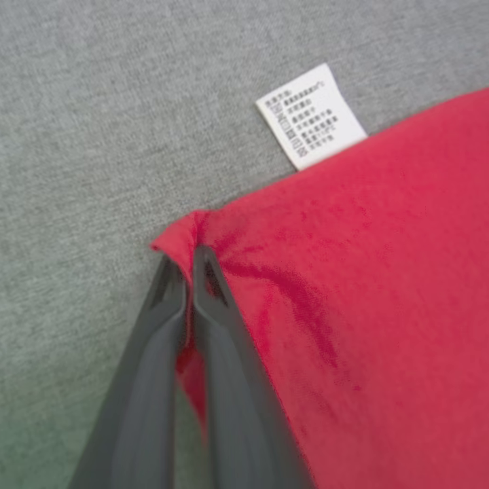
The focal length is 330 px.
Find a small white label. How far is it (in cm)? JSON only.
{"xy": [305, 111], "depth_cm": 10.2}
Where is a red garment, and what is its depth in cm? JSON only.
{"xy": [426, 262], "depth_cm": 10.0}
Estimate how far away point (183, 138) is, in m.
0.098
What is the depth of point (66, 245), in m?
0.091
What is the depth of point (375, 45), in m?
0.108
